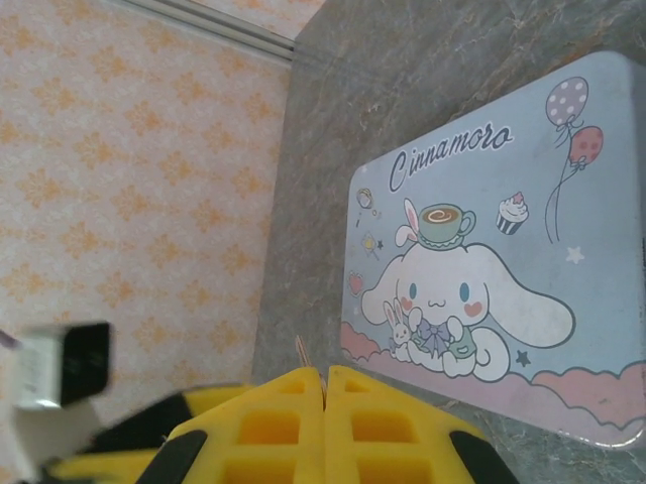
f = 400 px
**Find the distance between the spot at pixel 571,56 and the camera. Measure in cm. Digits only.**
22.1

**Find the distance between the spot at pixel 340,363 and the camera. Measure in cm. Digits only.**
40.0

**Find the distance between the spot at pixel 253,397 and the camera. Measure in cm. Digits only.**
7.5

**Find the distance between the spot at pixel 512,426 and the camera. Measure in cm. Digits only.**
22.3

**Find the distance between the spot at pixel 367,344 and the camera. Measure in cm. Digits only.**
23.1

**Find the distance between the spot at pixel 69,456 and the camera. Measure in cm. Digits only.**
19.7

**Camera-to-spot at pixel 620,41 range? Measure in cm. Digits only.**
19.9

